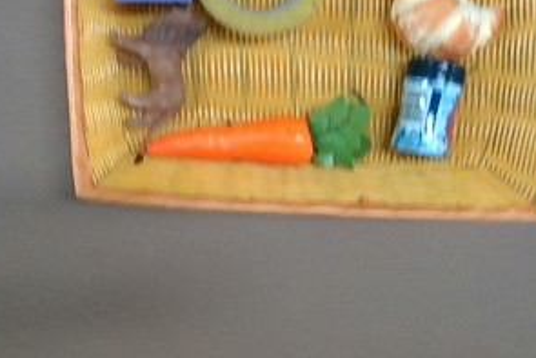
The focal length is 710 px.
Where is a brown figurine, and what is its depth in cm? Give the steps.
Location: (162, 46)
Endpoints: (157, 19), (172, 117)
Size in the image = sqrt((172 - 157)^2 + (117 - 19)^2) = 99 px
Real size: about 8.3 cm
Distance = focal length * real size / size in the image = 710 * 8.3 / 99 = 59.5 cm
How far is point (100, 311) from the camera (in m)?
0.646
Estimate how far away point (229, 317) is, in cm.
64.7
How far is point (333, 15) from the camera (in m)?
0.604
